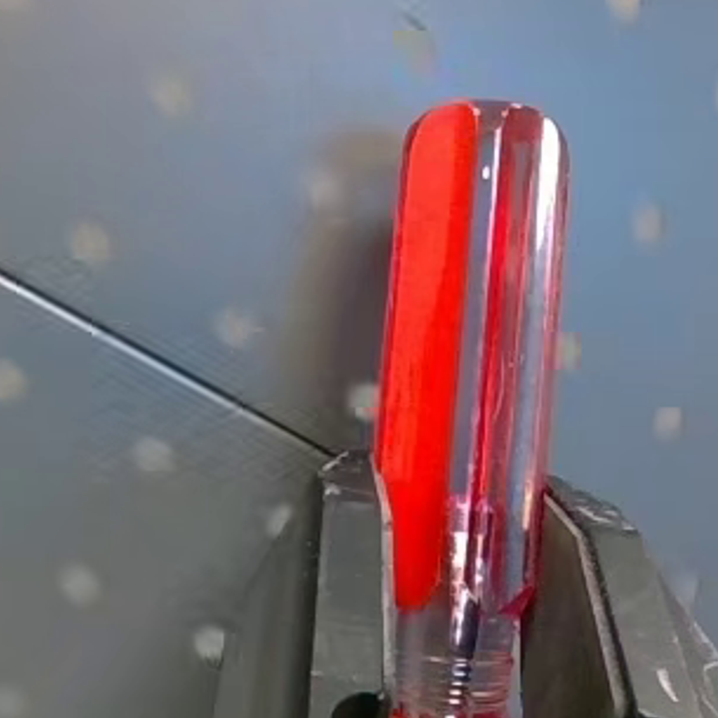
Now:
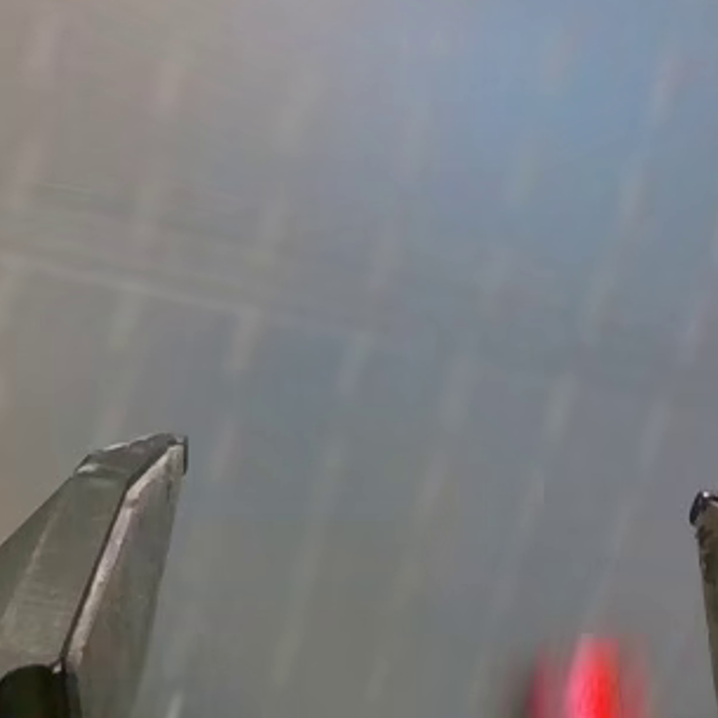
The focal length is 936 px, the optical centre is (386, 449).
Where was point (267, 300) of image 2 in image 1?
[30, 351]
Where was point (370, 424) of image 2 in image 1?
[126, 555]
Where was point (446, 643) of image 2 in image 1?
out of view
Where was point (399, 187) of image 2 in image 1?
[255, 261]
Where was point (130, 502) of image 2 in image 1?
moved
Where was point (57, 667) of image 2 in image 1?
on the gripper
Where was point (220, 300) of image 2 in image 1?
out of view
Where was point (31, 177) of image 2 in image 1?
out of view
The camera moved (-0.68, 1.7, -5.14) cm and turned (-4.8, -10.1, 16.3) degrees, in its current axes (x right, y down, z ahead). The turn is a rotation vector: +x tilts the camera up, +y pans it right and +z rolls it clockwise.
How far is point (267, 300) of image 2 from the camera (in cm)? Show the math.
Same point in image 1: (30, 351)
Lens distortion: small
With the camera's turn undone = (30, 351) rotated by (4.8, 10.1, -16.3) degrees = (182, 356)
Parallax in x = 182 - 267 = -85 px
Pixels from centre = 182 - 386 = -204 px
Depth = (focal length * move right - pixels from centre * move ahead) / parallax = (936 * (-0.68) - (-204) * (-5.14)) / (-85) = (-636.48 - 1048.56) / (-85) = -1685.04 / (-85) = 19.8 cm
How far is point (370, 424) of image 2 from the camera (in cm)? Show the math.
Same point in image 1: (126, 555)
Lens distortion: small
With the camera's turn undone = (126, 555) rotated by (4.8, 10.1, -16.3) degrees = (324, 518)
Parallax in y = 518 - 424 = 94 px
Pixels from centre = 518 - 449 = 69 px
Depth = (focal length * move down - pixels from centre * move ahead) / parallax = (936 * 1.7 - 69 * (-5.14)) / 94 = (1591.2 - (-354.66)) / 94 = 1945.86 / 94 = 20.7 cm
